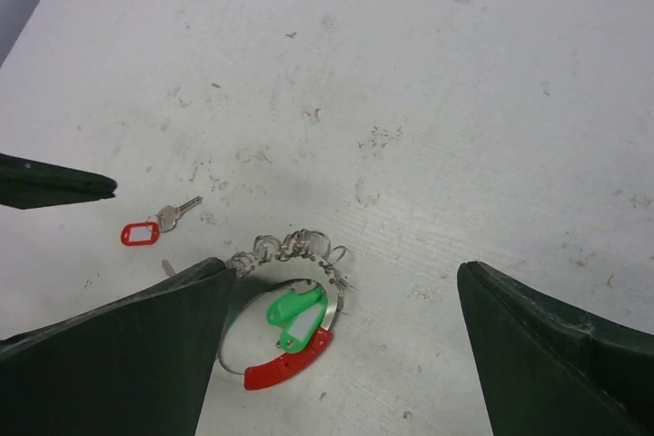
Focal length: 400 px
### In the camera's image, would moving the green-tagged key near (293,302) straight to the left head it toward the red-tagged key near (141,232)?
Yes.

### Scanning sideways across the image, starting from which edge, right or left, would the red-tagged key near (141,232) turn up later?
Right.

